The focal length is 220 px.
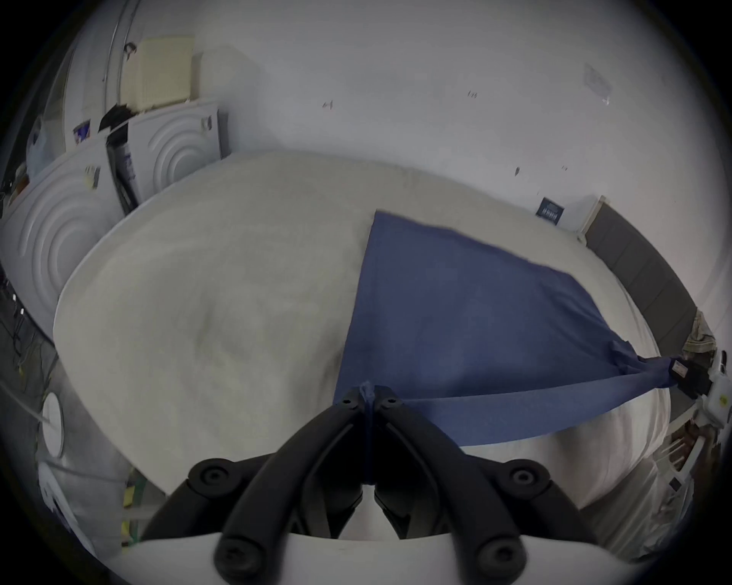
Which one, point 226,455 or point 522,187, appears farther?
point 522,187

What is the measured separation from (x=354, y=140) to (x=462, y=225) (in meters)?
0.745

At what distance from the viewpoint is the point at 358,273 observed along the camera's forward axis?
0.329m

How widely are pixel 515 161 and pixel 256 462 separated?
128.2 cm

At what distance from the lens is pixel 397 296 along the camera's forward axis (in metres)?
0.295

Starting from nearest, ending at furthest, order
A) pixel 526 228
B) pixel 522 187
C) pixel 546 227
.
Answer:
pixel 526 228
pixel 546 227
pixel 522 187

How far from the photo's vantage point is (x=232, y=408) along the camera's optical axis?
172mm

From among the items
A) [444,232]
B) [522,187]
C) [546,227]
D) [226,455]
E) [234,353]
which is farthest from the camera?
[522,187]

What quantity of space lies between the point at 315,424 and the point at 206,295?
10.93 inches

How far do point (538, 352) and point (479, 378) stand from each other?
0.135 meters

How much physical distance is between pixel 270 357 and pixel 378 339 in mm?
126

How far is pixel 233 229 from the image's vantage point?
361 millimetres

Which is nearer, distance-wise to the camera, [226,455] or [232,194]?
[226,455]

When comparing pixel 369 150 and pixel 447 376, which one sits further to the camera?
pixel 369 150

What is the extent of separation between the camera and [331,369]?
8.80 inches

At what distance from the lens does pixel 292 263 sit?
1.061 feet

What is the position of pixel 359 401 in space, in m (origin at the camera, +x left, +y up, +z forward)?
(0.003, -0.052, 0.095)

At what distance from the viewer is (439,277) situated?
0.335 m

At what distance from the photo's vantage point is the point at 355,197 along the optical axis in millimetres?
516

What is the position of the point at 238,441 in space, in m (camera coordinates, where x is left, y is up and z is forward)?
(0.122, -0.142, 0.152)

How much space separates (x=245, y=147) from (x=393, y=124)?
0.846 metres

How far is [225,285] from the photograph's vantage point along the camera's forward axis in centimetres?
27.2

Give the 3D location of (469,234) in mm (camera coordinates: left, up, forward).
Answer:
(-254, 146, 488)
